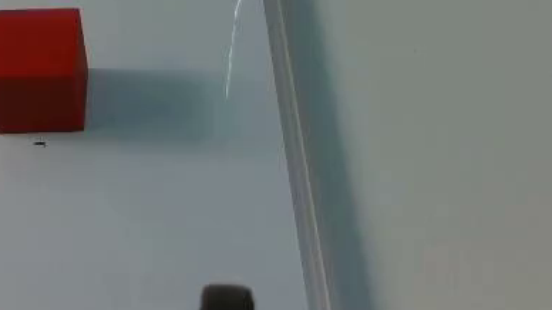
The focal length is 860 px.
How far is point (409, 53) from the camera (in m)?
0.521
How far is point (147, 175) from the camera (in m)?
0.459
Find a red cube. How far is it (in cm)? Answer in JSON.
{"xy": [33, 76], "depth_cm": 43.8}
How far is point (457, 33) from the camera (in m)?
0.531
